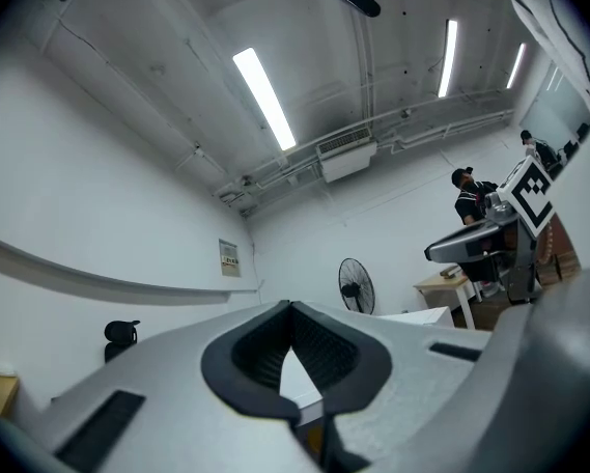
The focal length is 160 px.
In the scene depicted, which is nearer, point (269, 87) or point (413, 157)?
point (269, 87)

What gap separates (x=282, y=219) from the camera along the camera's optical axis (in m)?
3.098

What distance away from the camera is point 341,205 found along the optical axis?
279.5 cm

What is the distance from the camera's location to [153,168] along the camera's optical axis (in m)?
1.348

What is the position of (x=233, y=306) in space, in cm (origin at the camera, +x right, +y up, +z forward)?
(-92.0, -107.6, 218.4)

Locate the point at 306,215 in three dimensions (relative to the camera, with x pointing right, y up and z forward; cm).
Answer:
(22.0, 40.9, 296.4)

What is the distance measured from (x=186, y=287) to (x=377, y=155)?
12.882 feet

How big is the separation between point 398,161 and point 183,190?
3.841 meters

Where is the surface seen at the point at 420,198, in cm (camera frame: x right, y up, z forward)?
(228.5, 65.5, 235.5)

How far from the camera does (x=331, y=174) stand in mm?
2636

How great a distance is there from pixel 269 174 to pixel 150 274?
7.645 ft

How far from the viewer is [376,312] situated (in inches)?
86.11

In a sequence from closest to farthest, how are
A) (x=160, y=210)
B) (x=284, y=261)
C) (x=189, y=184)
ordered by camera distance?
(x=160, y=210), (x=189, y=184), (x=284, y=261)

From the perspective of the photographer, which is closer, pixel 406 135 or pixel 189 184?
pixel 189 184

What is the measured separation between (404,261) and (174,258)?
10.425 ft

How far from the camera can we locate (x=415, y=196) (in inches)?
94.29

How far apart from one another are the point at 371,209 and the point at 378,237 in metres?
0.524

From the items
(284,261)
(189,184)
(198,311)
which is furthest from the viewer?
(284,261)

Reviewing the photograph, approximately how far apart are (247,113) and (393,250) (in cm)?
294.8

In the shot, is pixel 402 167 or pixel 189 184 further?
pixel 402 167

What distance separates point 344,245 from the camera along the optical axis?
8.581 feet

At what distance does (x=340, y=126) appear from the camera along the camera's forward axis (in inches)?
90.82

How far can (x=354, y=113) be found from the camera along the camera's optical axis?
211.5 centimetres
